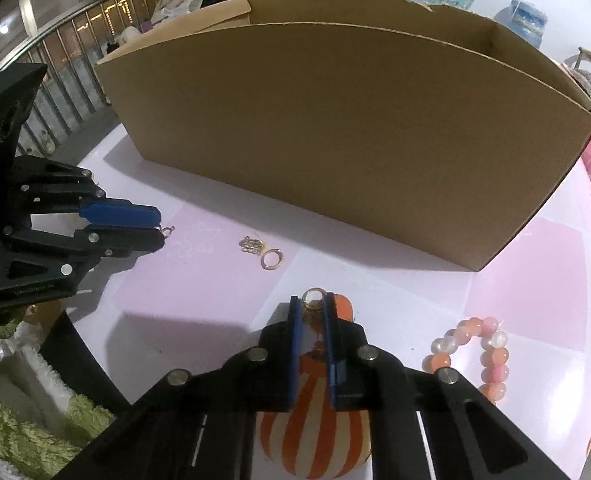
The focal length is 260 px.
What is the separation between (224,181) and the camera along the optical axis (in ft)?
0.589

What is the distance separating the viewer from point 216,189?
17.8 cm

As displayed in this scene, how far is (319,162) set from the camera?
0.385 ft

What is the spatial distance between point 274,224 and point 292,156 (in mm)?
47

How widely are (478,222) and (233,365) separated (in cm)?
11.3

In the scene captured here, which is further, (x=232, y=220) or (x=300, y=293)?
(x=232, y=220)

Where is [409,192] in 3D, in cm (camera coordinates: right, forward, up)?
(4.9, 10.5, 2.1)

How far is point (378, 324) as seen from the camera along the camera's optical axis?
118 mm

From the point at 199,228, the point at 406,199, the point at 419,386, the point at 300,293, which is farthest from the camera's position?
the point at 199,228

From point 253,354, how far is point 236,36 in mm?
112

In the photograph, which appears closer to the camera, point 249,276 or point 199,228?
point 249,276

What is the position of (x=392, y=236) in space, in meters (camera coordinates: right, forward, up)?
(0.054, 0.139, 0.002)

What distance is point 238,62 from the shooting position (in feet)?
0.279

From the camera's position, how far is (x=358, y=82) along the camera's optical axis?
0.073 metres

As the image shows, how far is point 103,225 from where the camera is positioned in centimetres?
12.3

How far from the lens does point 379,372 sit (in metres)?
0.064

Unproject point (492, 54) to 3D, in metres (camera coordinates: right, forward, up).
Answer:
(0.178, 0.141, 0.173)

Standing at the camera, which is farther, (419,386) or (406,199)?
(406,199)

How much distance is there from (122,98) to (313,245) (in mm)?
178

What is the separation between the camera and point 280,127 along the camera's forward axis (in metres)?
0.109

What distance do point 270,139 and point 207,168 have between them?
74mm

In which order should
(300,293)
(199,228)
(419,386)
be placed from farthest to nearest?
(199,228)
(300,293)
(419,386)

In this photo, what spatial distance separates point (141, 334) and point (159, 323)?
0.015 metres
